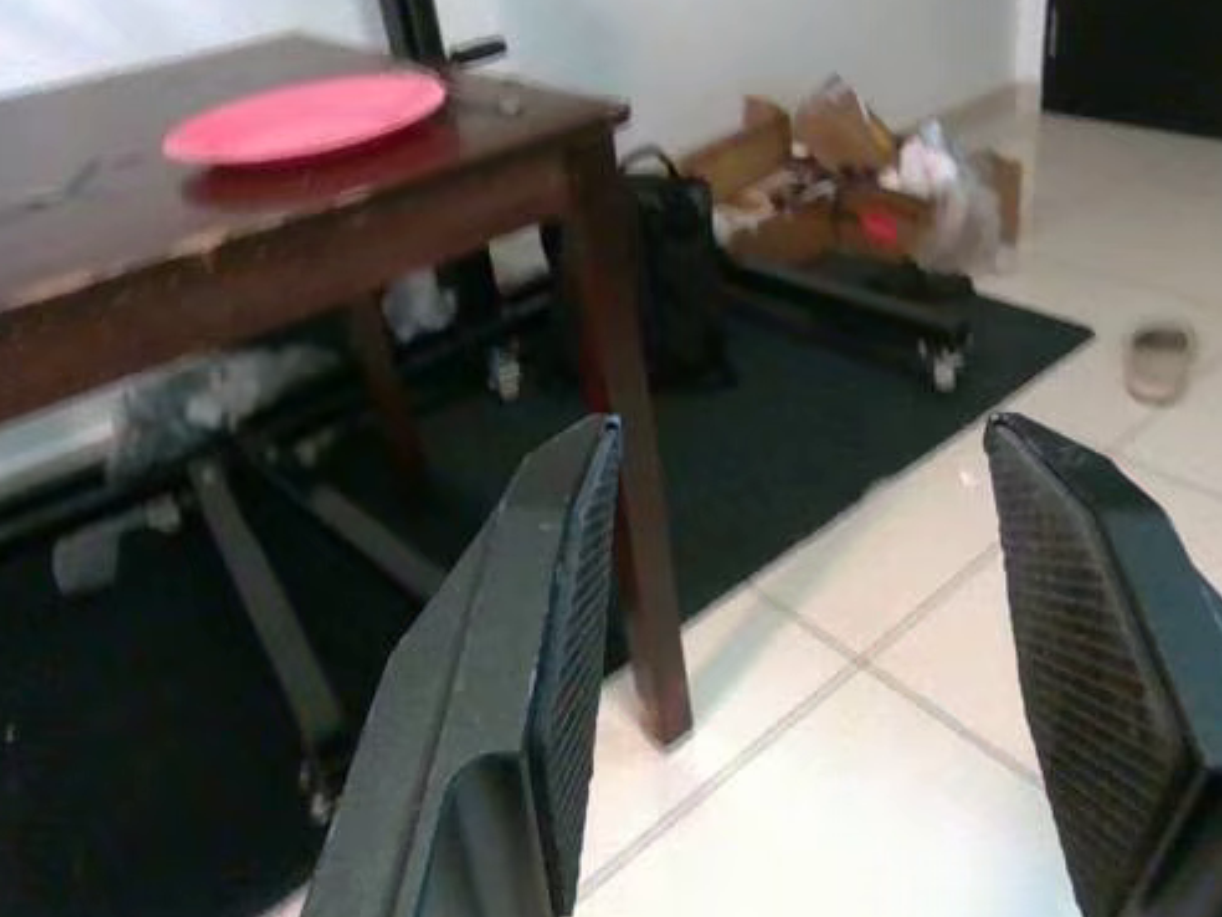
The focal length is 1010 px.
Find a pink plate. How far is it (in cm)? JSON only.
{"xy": [309, 120], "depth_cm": 76.9}
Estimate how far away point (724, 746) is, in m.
0.988
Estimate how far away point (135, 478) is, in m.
1.304
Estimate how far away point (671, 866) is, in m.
0.883
